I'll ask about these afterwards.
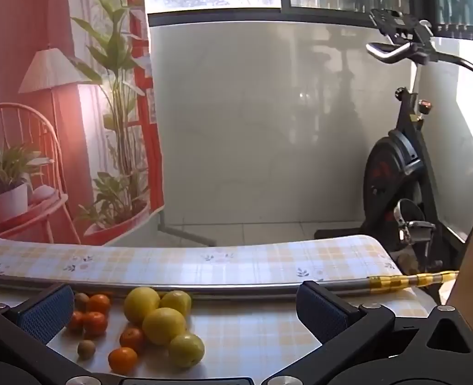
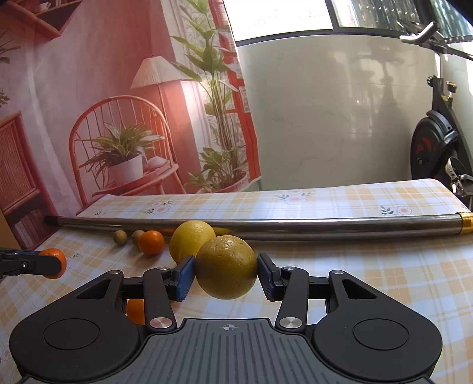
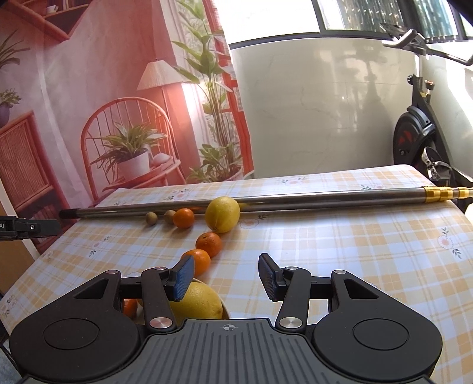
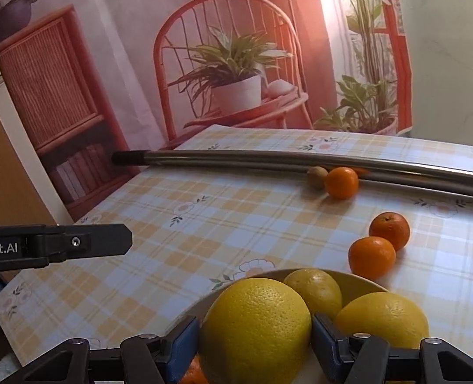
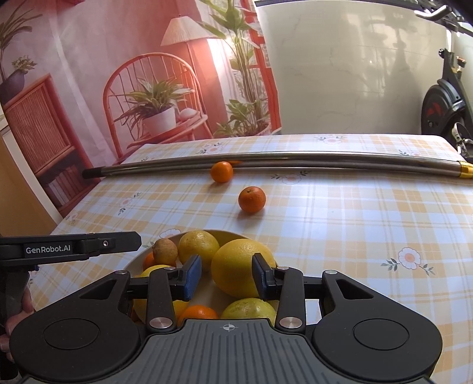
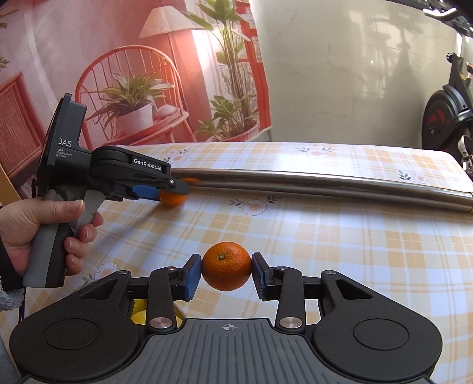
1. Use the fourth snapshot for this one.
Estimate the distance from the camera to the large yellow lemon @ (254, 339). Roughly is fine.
The camera is 0.1 m from the large yellow lemon @ (254, 339).
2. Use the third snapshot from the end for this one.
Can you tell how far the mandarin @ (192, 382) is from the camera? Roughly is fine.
Depth: 0.2 m.
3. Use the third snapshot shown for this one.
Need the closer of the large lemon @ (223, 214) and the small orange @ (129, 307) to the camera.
The small orange, by the look of it.
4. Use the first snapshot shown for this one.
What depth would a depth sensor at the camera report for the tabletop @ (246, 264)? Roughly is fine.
Its depth is about 0.6 m.
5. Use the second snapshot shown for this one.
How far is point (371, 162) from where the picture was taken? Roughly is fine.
About 1.1 m.
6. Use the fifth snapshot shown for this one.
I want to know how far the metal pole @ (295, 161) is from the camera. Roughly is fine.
The metal pole @ (295, 161) sits about 0.3 m away.
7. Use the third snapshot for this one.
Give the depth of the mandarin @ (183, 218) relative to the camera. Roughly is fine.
Roughly 0.4 m.
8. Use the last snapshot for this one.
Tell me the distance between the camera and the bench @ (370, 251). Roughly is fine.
0.2 m.
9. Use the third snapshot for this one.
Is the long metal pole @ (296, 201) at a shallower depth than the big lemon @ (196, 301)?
Nope
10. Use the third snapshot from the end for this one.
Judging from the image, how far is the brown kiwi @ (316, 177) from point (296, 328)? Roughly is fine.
0.3 m or so.
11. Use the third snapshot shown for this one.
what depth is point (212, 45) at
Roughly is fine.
Somewhere near 0.9 m.
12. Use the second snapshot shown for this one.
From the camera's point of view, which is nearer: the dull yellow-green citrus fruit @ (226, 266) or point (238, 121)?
That's the dull yellow-green citrus fruit @ (226, 266).
